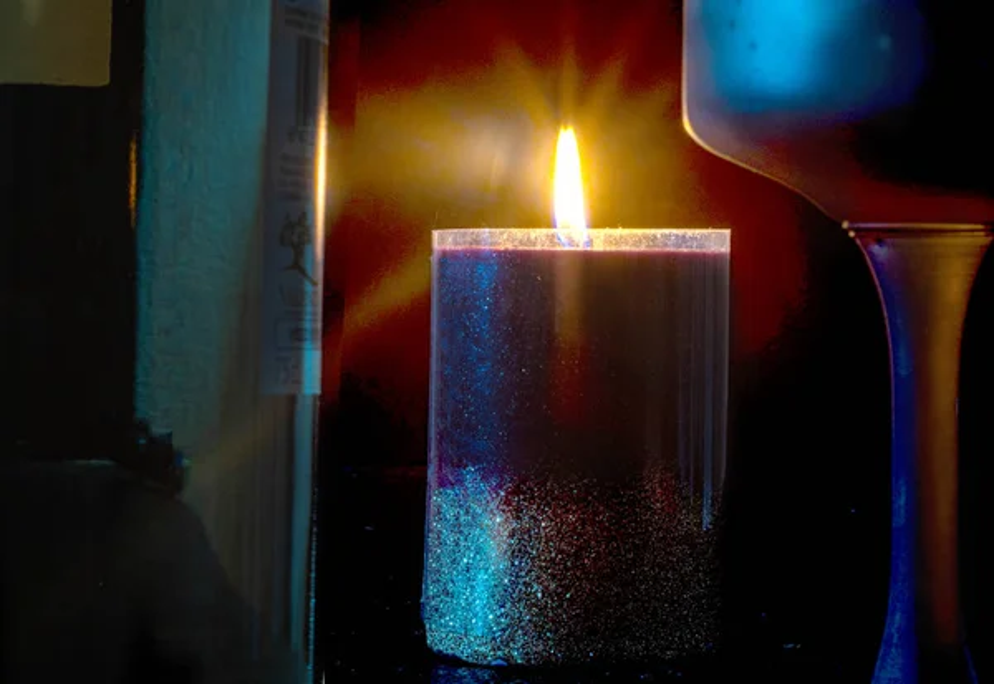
the candle flame at (569, 192) span across:
7 mm
true width of the candle at (577, 441):
67 mm
lens-to-candle at (577, 441) distance:
443 mm
the candle flame at (569, 192) major axis length:
29 mm
the candle at (577, 441) longest dimension:
121 mm
